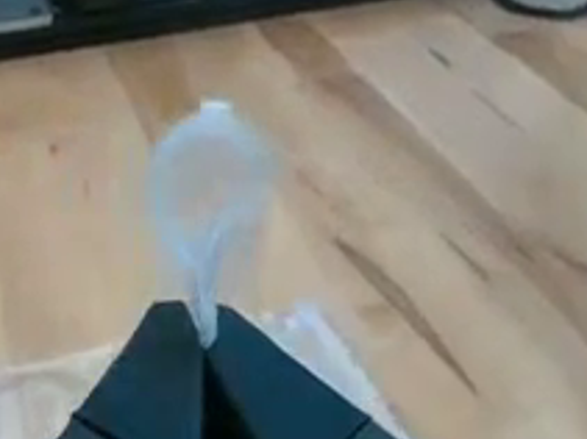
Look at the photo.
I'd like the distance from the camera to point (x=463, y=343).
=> 36.2 centimeters
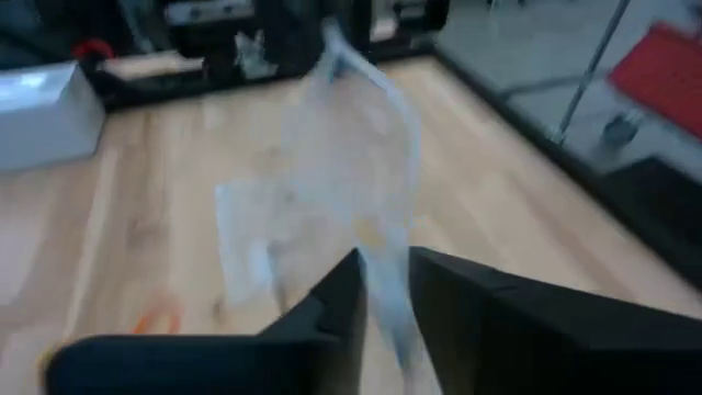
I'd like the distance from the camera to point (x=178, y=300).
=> 31.7 centimeters
